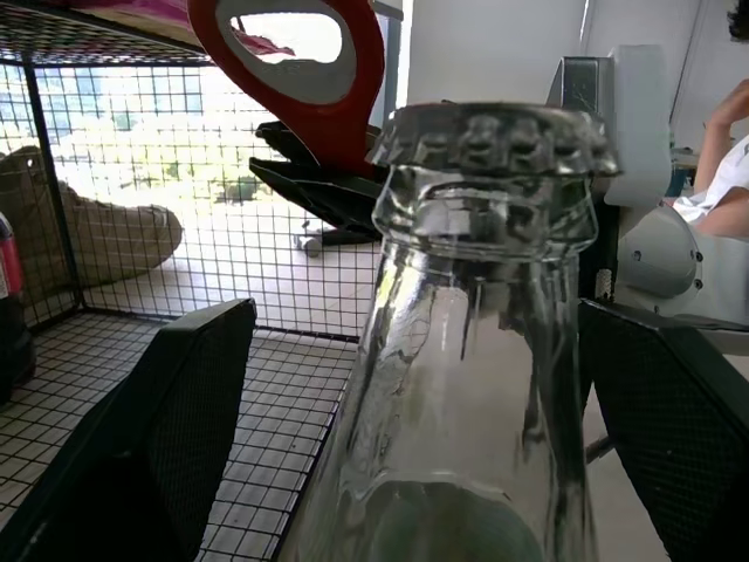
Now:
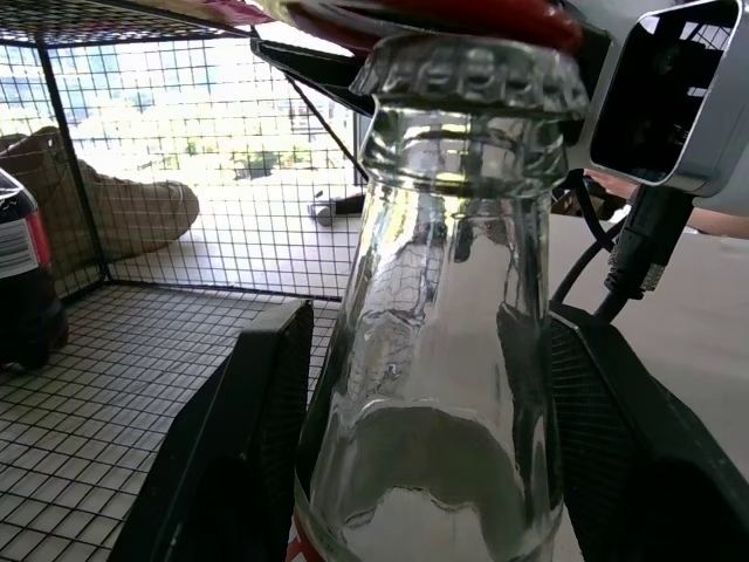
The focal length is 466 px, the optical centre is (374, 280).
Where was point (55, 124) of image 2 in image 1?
[37, 144]
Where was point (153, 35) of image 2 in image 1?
[147, 60]
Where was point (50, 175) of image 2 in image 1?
[27, 196]
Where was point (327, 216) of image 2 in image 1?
[315, 248]
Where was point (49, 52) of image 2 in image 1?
[36, 71]
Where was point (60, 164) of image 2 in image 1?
[38, 186]
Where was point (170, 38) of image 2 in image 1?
[164, 63]
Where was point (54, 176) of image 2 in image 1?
[31, 197]
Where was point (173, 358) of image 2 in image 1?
hidden
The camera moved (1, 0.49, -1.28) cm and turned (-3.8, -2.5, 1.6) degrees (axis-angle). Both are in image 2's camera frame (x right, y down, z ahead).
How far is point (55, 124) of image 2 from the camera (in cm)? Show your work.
Match in image 1: (37, 144)
Lens distortion: small
Without the rotation = (37, 144) rotated by (3.8, 2.5, -1.6) degrees = (56, 124)
Parallax in x = 56 - 55 = 1 px, too small to triangulate
Estimated depth ≈ 38.8 cm
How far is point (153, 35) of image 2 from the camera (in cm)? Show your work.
Match in image 1: (147, 60)
Lens distortion: small
Without the rotation = (147, 60) rotated by (3.8, 2.5, -1.6) degrees = (158, 32)
Parallax in x = 158 - 153 = 5 px, too small to triangulate
Estimated depth ≈ 31.9 cm
